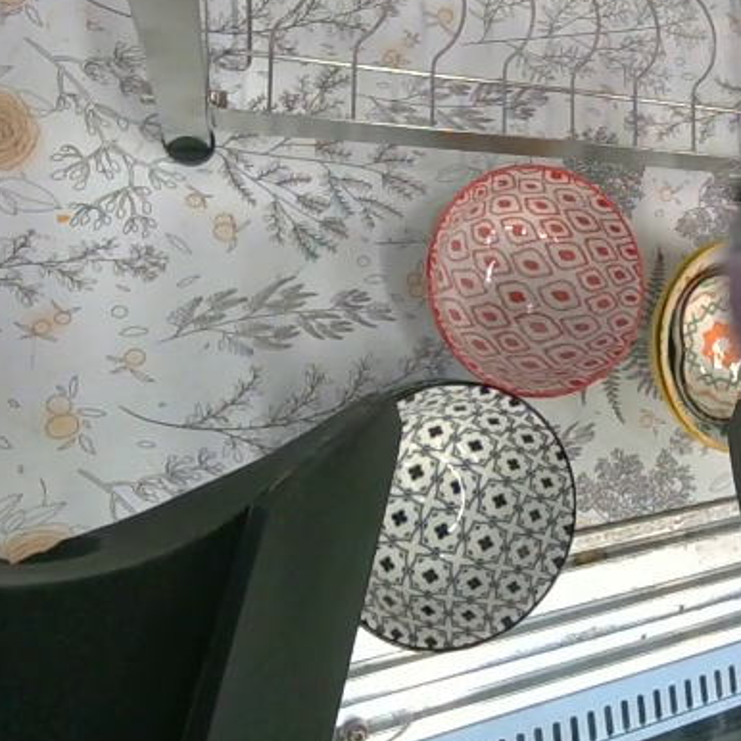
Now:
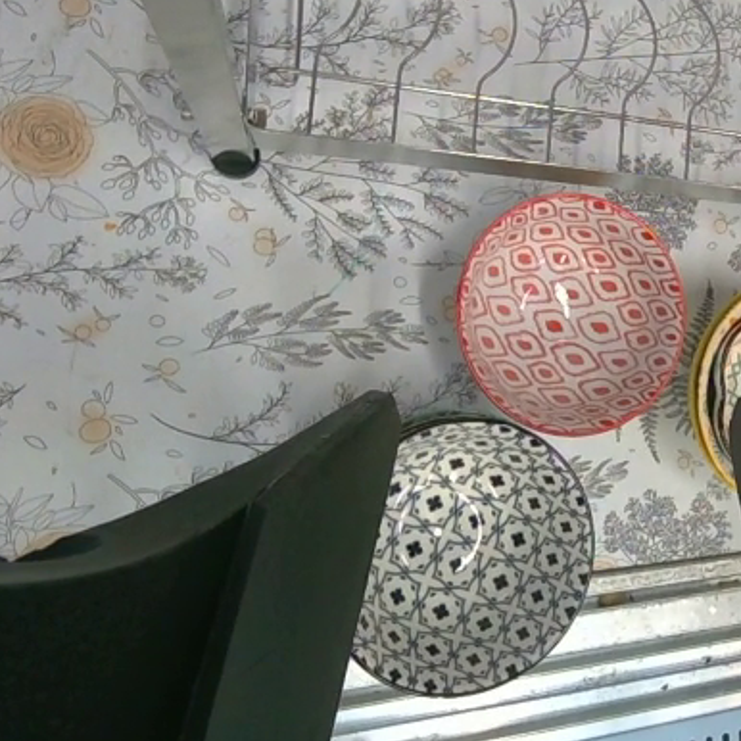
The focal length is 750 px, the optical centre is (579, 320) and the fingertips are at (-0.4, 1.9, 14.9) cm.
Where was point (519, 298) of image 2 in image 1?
[482, 271]
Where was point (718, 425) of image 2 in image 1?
[681, 379]
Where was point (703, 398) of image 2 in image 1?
[665, 353]
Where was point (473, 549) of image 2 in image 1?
[457, 515]
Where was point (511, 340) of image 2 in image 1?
[477, 312]
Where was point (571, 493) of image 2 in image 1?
[550, 449]
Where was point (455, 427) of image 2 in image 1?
[437, 391]
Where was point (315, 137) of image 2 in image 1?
[275, 117]
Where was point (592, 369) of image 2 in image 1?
[556, 335]
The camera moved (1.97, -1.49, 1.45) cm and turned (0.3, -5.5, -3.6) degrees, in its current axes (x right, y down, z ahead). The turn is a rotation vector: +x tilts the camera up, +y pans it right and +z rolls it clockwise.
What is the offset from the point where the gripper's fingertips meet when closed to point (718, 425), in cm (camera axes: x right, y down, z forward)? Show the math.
Match in image 1: (681, 379)
Lens distortion: small
Corrected for the turn = (681, 379) rotated by (-0.3, 5.5, 3.6) degrees = (751, 393)
Parallax in x = 751 - 718 = 33 px
Pixels from centre = 751 - 579 = 172 px
Depth = (focal length × move right - pixels from centre × move ahead) / parallax = (750 × 1.97 - 172 × 1.45) / 33 = (1477.5 - 249.4) / 33 = 1228.1 / 33 = 37.2 cm
Right of the camera = (x - centre x) × depth / focal length = (718 - 579) × 37.2 / 750 = 6.9 cm
Down from the camera = (y - centre y) × depth / focal length = (425 - 320) × 37.2 / 750 = 5.2 cm
From the fingertips = (right, down, depth) - fingertips = (6.9, 5.2, 37.2) - (-0.4, 1.9, 14.9) = (7.3, 3.3, 22.3) cm
If I closed now, would that point be between the fingertips? no
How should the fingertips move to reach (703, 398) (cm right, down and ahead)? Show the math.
Match in image 1: (665, 353)
Lens distortion: small
Corrected for the turn = (665, 353) rotated by (-0.3, 5.5, 3.6) degrees = (737, 365)
Parallax in x = 737 - 703 = 34 px
Pixels from centre = 737 - 579 = 158 px
Depth = (focal length × move right - pixels from centre × move ahead) / parallax = (750 × 1.97 - 158 × 1.45) / 34 = (1477.5 - 229.1) / 34 = 1248.4 / 34 = 36.7 cm
Right of the camera = (x - centre x) × depth / focal length = (703 - 579) × 36.7 / 750 = 6.1 cm
Down from the camera = (y - centre y) × depth / focal length = (398 - 320) × 36.7 / 750 = 3.8 cm
From the fingertips = (right, down, depth) - fingertips = (6.1, 3.8, 36.7) - (-0.4, 1.9, 14.9) = (6.5, 1.9, 21.8) cm
If I closed now, would that point be between the fingertips? no
